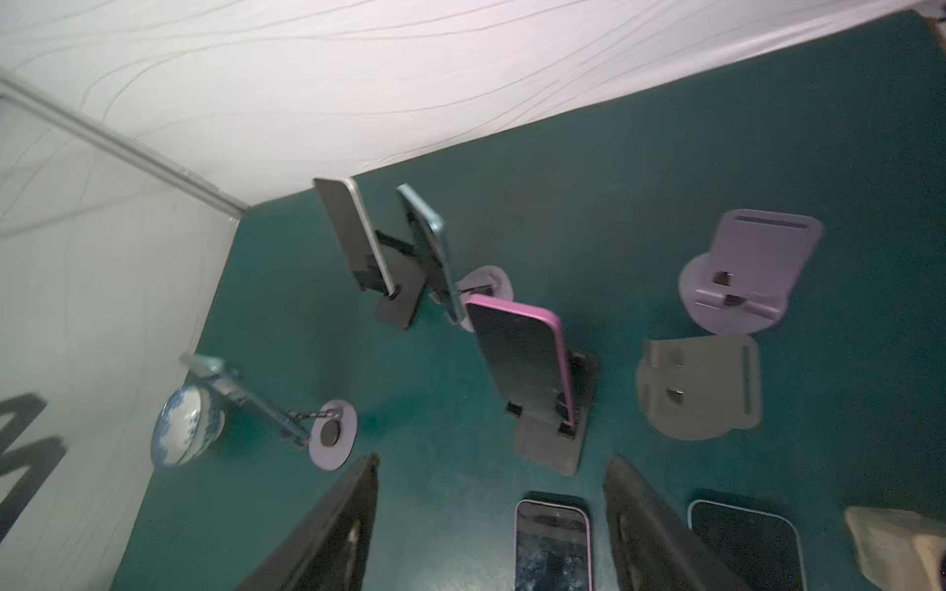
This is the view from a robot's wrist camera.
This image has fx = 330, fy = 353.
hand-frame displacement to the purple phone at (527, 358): 3.1 cm to the right / 6.7 cm down / 13.3 cm forward.
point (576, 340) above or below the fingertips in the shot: Above.
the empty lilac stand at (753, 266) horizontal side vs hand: Right.
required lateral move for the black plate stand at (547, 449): Right.
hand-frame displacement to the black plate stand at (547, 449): 6.2 cm to the right / 20.4 cm down / 16.8 cm forward.
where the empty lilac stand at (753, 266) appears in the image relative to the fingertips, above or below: Above.
